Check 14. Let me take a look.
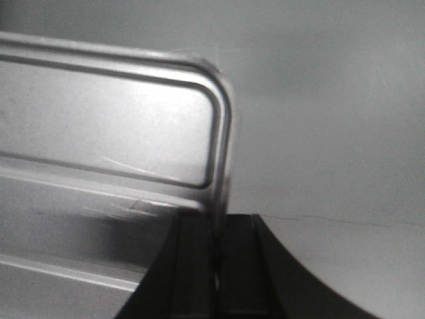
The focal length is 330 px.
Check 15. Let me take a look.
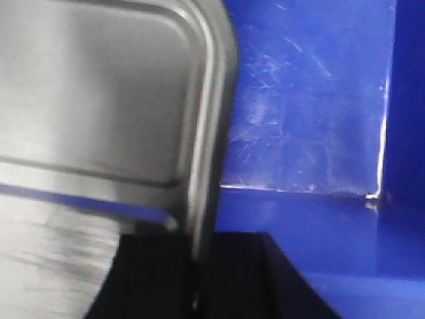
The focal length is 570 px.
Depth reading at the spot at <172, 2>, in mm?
110
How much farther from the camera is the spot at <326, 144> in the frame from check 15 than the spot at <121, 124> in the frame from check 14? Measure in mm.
214
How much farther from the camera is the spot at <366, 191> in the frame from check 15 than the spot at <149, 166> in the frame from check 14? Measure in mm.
215
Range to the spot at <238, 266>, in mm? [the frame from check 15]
100
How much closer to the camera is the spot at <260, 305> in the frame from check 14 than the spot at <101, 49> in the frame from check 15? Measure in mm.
41
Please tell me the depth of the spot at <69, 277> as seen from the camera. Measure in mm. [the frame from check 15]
126
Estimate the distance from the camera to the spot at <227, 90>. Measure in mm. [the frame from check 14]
116
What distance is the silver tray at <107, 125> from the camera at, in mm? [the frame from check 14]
124
